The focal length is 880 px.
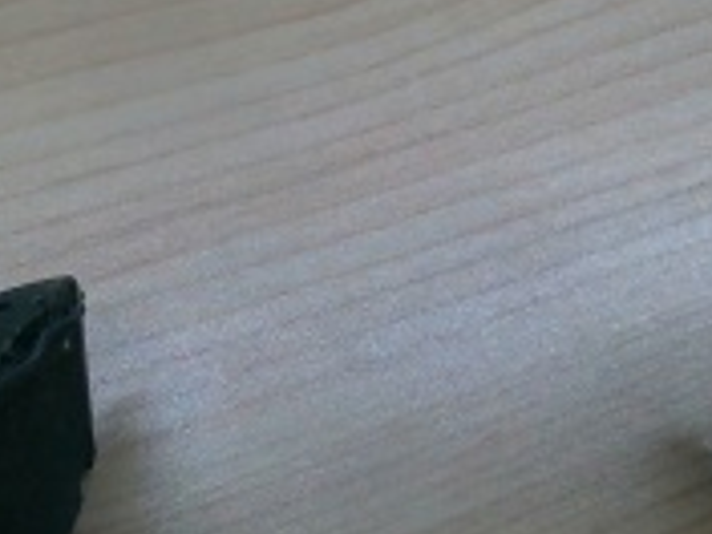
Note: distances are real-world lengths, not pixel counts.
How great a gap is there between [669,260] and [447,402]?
37mm

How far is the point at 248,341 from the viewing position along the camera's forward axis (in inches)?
4.38

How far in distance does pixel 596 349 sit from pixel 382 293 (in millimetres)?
28

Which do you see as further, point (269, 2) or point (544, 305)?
point (269, 2)

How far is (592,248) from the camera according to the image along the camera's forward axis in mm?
120

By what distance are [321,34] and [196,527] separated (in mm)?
78

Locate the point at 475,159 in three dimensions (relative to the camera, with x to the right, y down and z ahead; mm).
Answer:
(17, -15, 127)

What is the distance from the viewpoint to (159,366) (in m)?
0.109

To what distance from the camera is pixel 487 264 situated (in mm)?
118

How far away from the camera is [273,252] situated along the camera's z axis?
11.8 cm

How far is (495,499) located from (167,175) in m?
0.062

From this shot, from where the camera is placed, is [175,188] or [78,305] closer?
[78,305]

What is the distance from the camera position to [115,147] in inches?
4.95

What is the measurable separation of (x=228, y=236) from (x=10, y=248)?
0.030m

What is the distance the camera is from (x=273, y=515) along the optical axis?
0.100 m

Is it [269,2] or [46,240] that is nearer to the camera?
[46,240]

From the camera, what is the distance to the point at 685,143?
0.129m

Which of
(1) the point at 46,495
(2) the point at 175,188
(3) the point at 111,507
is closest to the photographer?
(1) the point at 46,495

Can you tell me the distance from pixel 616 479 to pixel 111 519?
0.059 m

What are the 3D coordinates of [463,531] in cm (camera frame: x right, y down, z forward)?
(1.2, 3.0, 10.0)

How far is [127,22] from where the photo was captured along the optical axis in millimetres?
138

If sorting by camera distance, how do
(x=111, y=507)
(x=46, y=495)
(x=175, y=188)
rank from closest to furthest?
(x=46, y=495) < (x=111, y=507) < (x=175, y=188)

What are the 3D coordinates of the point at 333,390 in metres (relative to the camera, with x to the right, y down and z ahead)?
(-0.003, 0.015, 0.108)
